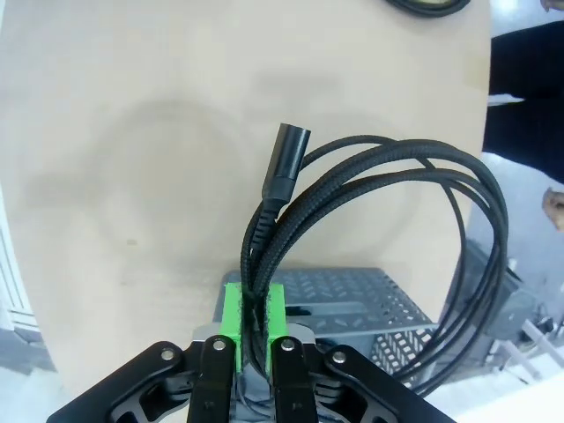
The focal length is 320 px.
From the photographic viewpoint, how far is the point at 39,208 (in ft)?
1.00

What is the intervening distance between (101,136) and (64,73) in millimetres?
87

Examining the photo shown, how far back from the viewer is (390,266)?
1.225ft

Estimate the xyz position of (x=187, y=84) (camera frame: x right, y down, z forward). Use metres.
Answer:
(-0.092, -0.130, 0.283)

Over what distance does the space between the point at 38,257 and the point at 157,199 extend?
196mm

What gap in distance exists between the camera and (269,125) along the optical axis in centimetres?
30.5

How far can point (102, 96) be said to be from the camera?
27.5 centimetres

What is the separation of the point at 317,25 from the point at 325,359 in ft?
0.97

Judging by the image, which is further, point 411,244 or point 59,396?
point 59,396

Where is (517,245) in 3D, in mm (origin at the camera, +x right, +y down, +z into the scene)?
(1308, 150, 1437)

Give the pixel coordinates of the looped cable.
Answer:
[397,168]

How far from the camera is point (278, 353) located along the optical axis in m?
0.10

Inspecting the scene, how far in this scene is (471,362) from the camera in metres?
1.68

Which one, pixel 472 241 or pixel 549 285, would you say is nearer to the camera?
pixel 472 241

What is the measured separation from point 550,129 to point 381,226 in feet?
1.46

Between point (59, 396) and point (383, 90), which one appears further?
point (59, 396)

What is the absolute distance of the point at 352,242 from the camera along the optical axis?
357 mm

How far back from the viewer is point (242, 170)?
0.32m
